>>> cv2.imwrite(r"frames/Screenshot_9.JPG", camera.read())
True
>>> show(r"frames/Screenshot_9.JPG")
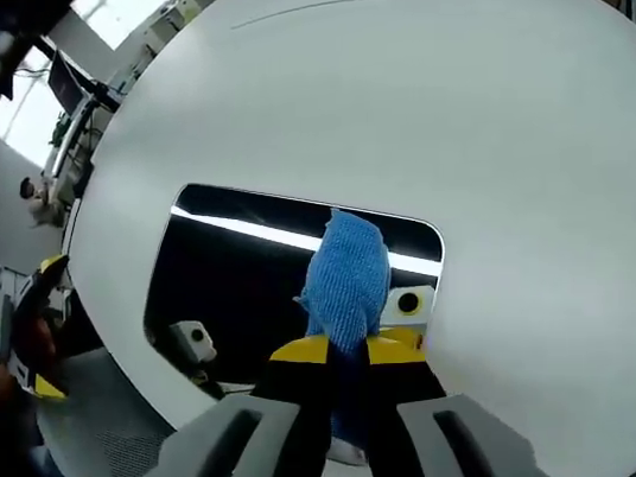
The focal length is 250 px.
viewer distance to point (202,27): 44.2 cm
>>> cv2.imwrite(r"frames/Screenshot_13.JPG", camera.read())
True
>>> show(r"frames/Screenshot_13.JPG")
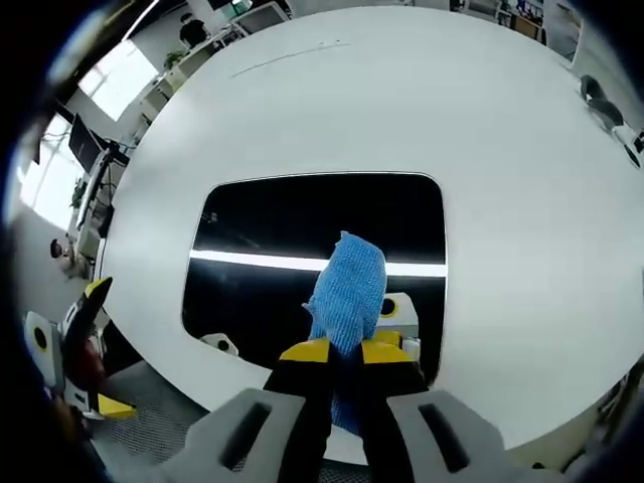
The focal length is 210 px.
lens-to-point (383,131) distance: 18.0 cm
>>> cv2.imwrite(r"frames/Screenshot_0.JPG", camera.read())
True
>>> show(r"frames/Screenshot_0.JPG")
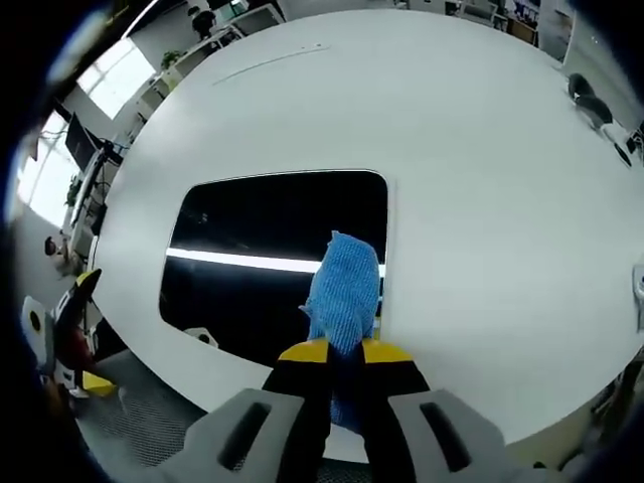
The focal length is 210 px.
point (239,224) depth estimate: 17.1 cm
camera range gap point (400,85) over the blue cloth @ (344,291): 9.2 cm
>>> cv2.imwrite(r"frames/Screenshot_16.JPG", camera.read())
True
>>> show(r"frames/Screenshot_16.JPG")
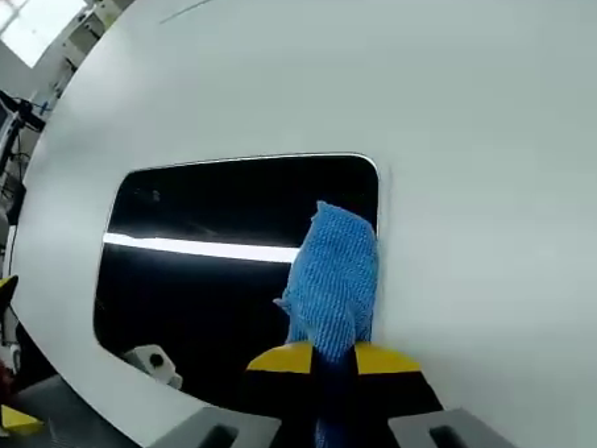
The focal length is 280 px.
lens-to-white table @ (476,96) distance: 14.5 cm
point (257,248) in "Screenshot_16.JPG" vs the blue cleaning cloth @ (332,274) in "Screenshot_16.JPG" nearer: The blue cleaning cloth @ (332,274) in "Screenshot_16.JPG"
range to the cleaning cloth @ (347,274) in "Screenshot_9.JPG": 11.0 cm
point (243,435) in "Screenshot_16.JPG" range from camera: 5.1 cm
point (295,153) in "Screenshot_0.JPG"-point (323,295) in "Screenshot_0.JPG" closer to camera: Point (323,295) in "Screenshot_0.JPG"
